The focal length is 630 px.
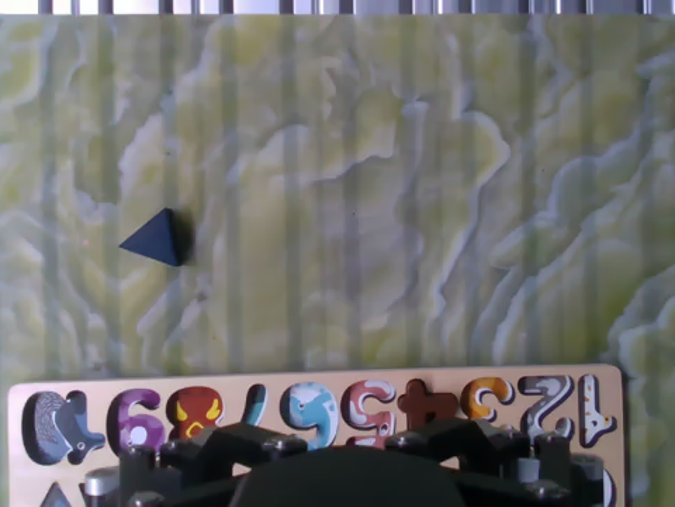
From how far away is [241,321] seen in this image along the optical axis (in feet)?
1.401

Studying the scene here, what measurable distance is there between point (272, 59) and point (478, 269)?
0.648 feet

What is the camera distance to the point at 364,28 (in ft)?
1.395

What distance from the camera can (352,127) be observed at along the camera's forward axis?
0.425m

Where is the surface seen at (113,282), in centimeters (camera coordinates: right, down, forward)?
(-14.9, 1.9, 42.8)

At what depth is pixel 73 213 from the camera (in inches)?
16.83

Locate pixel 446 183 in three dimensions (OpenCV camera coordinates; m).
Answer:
(0.073, -0.047, 0.425)

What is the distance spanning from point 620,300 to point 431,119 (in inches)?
6.97

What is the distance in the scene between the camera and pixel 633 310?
1.392ft

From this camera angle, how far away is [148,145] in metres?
0.427

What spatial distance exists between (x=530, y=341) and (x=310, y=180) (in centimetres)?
18.4

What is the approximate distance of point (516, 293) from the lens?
1.394ft

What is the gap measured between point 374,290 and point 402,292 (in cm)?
1.9

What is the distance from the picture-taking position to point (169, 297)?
427 mm

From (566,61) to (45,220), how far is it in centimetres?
36.3

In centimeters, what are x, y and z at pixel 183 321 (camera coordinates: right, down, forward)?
(-10.2, 4.5, 42.7)

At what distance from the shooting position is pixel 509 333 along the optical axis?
42.5 centimetres

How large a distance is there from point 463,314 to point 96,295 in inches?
9.64
